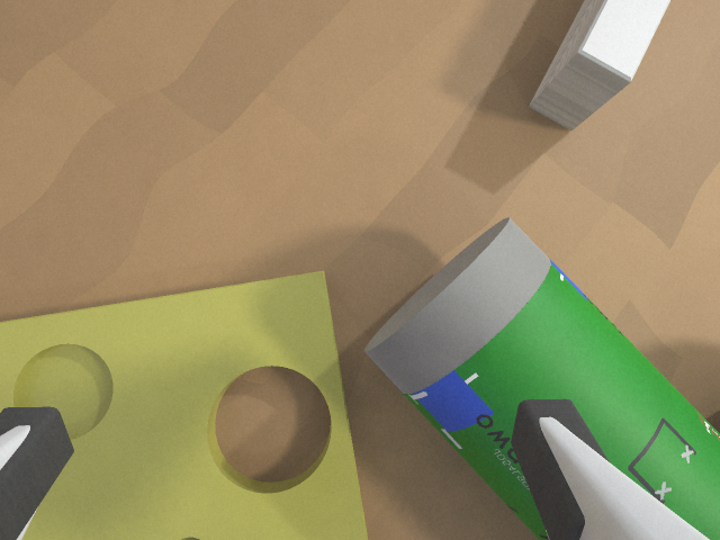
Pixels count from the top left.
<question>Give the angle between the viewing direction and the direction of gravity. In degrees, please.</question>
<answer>10°.</answer>
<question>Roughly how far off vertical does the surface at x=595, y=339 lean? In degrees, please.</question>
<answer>62°.</answer>
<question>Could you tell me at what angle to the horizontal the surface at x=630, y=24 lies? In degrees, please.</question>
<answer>0°.</answer>
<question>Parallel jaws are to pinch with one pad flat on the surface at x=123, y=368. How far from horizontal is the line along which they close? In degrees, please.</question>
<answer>90°.</answer>
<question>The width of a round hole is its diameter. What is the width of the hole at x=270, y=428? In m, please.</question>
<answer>0.036 m.</answer>
